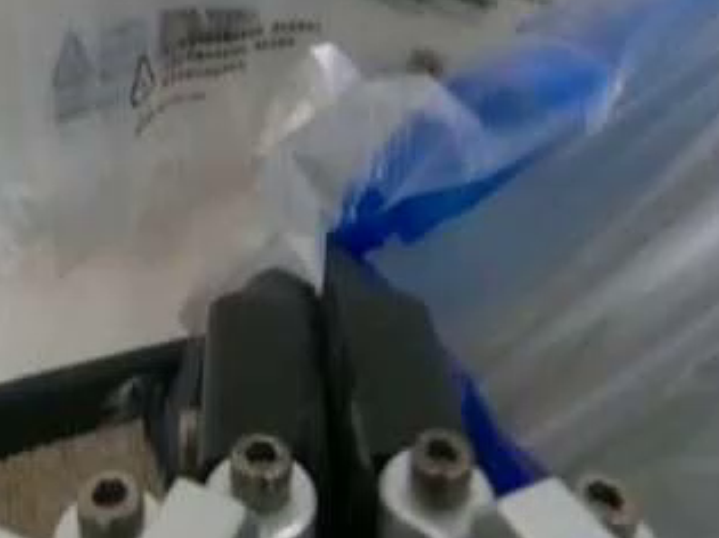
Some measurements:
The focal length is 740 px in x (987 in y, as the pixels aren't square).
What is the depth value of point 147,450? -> 498 millimetres
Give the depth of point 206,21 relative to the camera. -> 342 millimetres
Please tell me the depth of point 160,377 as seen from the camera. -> 502 millimetres
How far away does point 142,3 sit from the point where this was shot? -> 307 millimetres
